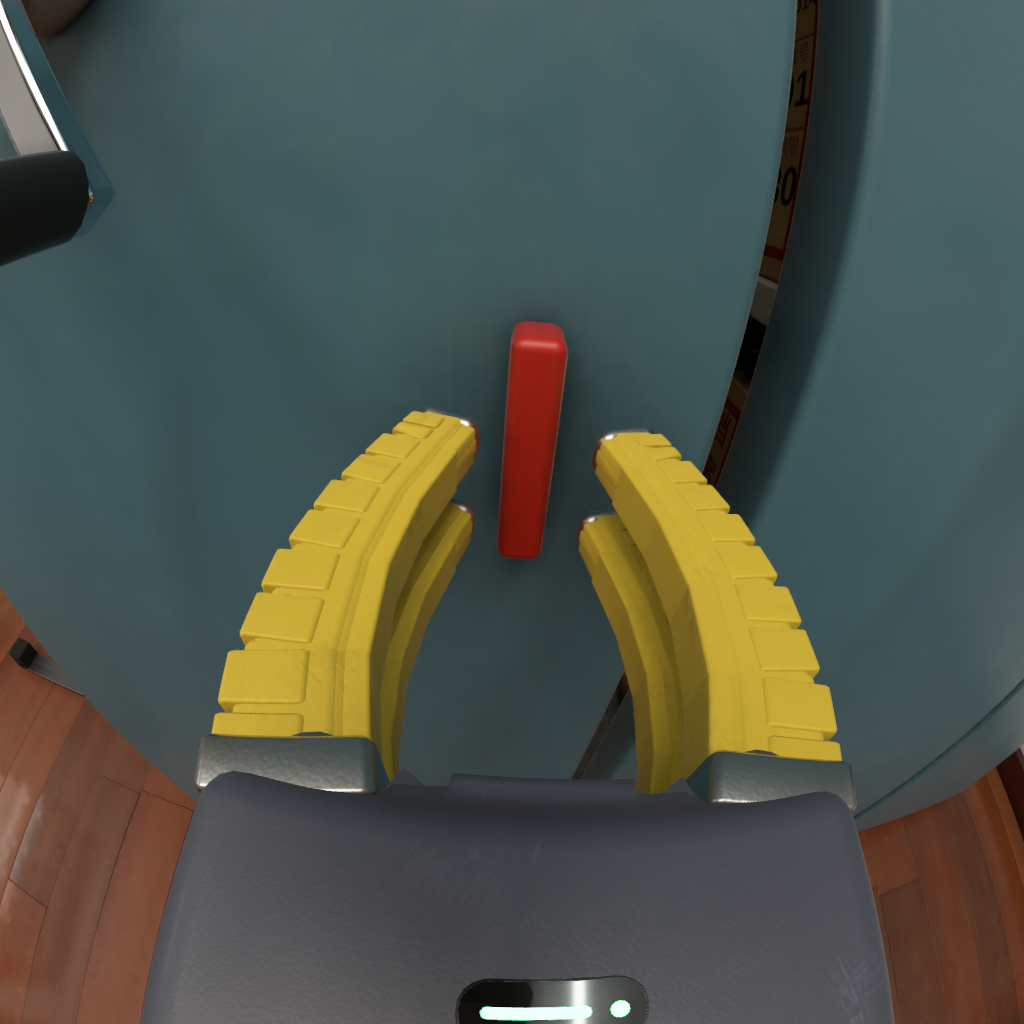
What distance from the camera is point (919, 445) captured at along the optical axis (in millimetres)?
158

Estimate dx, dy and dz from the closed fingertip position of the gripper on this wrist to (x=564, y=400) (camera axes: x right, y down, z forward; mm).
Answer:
(12, -31, 12)

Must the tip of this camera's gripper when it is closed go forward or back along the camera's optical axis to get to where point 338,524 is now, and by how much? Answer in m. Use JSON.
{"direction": "back", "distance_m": 0.056}

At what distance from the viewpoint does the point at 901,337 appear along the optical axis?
13.2 cm

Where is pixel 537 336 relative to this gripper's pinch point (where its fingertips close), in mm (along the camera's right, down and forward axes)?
(1, -41, -22)

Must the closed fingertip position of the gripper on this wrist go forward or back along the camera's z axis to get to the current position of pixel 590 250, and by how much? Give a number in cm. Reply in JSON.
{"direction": "back", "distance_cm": 1.9}

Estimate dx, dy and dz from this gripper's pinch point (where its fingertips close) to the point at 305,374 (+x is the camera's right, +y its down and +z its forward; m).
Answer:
(-0.078, -0.042, 0.007)

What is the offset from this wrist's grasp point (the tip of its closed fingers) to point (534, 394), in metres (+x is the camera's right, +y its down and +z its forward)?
(0.000, -0.026, -0.016)

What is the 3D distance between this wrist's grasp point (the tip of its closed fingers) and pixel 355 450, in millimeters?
71

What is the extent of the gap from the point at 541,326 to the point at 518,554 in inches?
3.04

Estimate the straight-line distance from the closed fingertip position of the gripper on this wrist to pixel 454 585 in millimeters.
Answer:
84

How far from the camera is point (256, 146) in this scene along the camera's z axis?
0.10 meters

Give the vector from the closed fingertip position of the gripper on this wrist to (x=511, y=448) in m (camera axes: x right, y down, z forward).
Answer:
(-0.006, -0.012, -0.004)

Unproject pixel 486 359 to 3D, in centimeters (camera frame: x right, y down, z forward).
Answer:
(-0.8, -4.9, 15.0)

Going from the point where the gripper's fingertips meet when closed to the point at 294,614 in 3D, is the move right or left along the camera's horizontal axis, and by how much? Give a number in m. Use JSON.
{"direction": "left", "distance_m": 0.041}

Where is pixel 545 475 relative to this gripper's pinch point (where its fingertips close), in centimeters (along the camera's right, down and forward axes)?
(0.4, -0.5, 0.1)

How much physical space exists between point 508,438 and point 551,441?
0.01m

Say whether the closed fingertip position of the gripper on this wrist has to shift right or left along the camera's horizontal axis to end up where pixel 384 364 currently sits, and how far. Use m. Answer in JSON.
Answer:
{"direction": "left", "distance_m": 0.049}

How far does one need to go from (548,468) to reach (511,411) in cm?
2.2

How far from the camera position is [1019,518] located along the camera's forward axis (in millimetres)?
178
